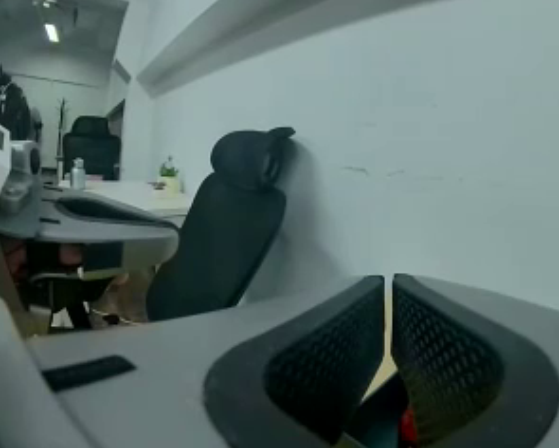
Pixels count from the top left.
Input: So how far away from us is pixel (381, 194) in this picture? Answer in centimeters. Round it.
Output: 54 centimeters
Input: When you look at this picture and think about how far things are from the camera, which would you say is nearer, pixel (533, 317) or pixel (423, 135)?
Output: pixel (533, 317)
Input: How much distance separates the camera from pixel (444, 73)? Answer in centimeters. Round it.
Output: 38 centimeters
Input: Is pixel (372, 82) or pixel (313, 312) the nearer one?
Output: pixel (313, 312)
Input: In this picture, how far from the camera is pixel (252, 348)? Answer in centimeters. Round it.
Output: 8 centimeters
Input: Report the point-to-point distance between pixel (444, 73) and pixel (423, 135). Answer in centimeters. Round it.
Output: 12 centimeters
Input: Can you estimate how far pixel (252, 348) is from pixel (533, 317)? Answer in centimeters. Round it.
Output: 8 centimeters
